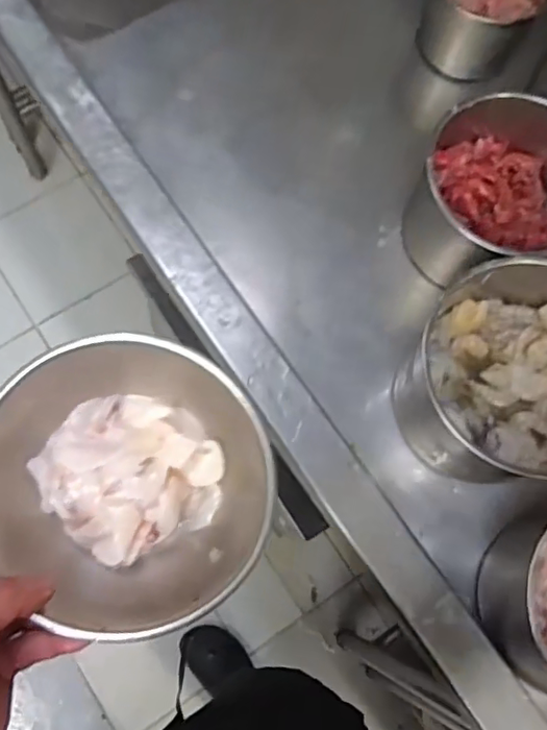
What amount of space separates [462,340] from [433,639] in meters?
0.26

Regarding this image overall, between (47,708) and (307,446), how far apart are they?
1042 mm

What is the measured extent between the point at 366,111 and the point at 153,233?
0.883 ft

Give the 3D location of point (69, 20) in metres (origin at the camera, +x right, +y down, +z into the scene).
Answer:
(-0.331, -0.549, 0.999)

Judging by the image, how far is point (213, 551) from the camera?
36.4 centimetres

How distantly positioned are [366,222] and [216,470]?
14.06 inches

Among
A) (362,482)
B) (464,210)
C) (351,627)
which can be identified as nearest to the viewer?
(362,482)

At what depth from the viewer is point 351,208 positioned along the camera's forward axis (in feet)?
2.10

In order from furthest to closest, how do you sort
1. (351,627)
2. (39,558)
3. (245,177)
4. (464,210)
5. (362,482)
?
1. (351,627)
2. (245,177)
3. (464,210)
4. (362,482)
5. (39,558)

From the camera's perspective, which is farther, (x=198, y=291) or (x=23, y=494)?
(x=198, y=291)

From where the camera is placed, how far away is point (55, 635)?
30.6 cm

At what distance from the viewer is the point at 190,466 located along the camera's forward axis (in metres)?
0.37

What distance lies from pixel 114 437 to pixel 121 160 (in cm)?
34.1

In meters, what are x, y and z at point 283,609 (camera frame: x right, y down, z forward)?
(0.022, 0.536, 1.268)

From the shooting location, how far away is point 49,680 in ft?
3.88

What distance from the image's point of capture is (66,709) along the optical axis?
1.18 metres

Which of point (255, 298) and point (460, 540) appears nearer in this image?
point (460, 540)

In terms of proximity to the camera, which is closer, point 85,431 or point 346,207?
point 85,431

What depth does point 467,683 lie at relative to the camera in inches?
18.70

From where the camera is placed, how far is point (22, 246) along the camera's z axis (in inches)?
61.17

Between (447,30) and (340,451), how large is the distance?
468 mm

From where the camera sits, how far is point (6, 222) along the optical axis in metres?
1.52

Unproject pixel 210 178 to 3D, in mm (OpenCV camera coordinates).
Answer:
(-65, -188, 631)
